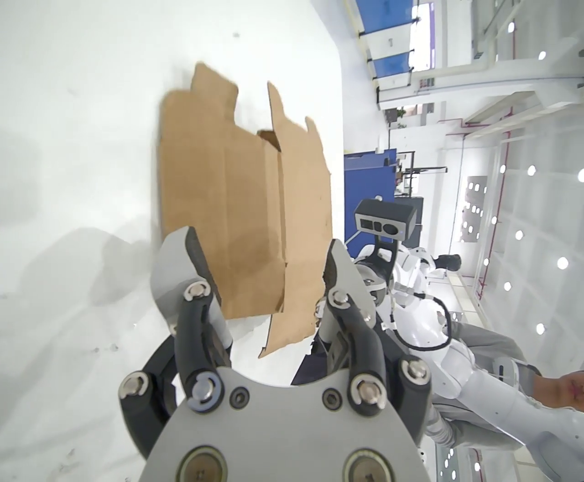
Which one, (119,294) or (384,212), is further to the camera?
(384,212)

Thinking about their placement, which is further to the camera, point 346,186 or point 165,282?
point 346,186

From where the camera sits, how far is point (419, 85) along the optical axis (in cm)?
552.3

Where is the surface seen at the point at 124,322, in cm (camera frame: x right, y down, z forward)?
(-9.2, 4.4, 12.2)

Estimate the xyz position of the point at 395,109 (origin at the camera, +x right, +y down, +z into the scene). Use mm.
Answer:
(3369, -4131, 6402)

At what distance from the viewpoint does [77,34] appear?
89 millimetres

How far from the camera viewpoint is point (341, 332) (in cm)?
7.5

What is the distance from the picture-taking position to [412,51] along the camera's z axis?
14.413 ft

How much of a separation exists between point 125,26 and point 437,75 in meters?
7.653

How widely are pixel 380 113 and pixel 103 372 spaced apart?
8.145 metres

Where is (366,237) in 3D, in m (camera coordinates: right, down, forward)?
(0.430, -0.044, 1.141)

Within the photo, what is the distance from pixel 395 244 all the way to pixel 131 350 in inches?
11.94

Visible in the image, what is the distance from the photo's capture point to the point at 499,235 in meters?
5.860

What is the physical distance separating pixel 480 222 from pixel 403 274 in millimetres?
7985

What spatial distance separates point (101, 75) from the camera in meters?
0.101

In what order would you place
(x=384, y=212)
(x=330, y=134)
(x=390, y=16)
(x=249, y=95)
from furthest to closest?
1. (x=390, y=16)
2. (x=330, y=134)
3. (x=384, y=212)
4. (x=249, y=95)

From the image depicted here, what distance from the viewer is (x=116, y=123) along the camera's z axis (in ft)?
0.364

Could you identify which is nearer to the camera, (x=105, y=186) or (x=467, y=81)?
(x=105, y=186)

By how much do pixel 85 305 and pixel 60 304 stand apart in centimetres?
1.1

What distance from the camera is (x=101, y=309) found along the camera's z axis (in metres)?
0.111

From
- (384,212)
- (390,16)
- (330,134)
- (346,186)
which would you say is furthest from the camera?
(390,16)

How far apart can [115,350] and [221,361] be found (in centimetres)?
8.9

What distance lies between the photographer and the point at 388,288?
0.977ft
